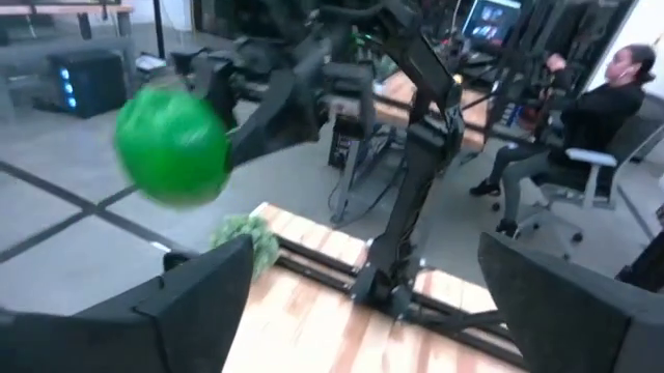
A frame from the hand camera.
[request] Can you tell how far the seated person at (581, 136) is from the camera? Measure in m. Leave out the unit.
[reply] 1.570
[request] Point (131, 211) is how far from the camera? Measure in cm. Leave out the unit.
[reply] 211.8
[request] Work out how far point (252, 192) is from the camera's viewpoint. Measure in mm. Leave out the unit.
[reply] 2512
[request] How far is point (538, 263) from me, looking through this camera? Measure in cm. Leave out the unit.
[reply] 8.0
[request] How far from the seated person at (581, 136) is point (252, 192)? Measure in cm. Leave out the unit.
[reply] 203.0
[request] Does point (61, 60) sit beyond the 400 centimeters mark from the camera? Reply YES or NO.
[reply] NO
